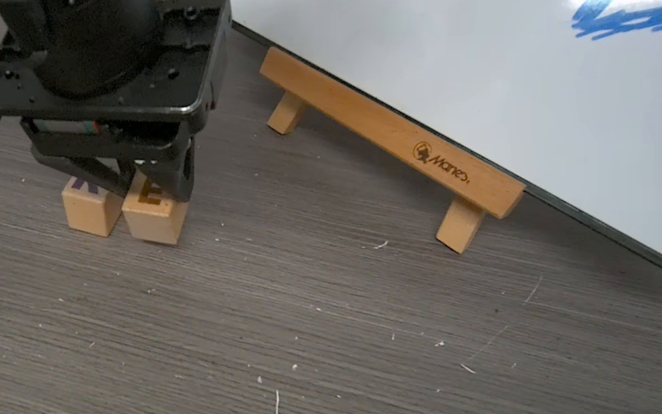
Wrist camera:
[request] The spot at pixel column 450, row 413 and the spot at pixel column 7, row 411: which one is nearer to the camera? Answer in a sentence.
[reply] The closer one is the spot at pixel column 7, row 411.
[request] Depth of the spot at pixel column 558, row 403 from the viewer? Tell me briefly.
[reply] Estimated at 27.1 cm.
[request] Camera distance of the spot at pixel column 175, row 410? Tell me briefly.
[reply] 20.9 cm from the camera.
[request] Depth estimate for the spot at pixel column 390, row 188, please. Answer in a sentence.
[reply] The depth is 36.8 cm.
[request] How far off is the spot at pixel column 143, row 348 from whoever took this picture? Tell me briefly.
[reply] About 22.7 cm.
